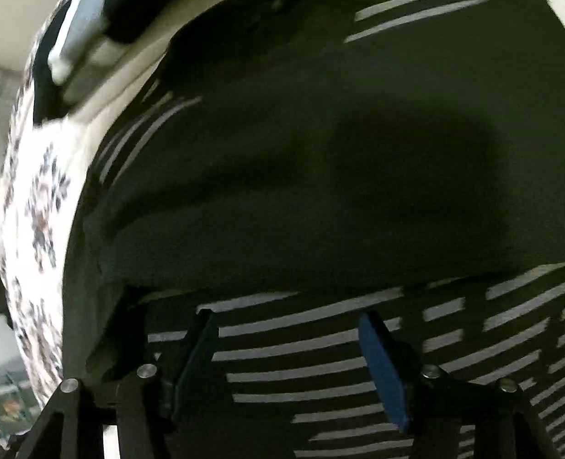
Operator: depth of the spot at pixel x=392, y=286
Use cm. Roughly is fine.
Robot: 12
Operator: i need the depth for the spot at pixel x=391, y=364
Use cm. Roughly is fine.
Robot: 8
Operator: Compare the spot at pixel x=250, y=361 with the spot at pixel x=466, y=344: which one is closer to the camera?
Robot: spot at pixel x=466, y=344
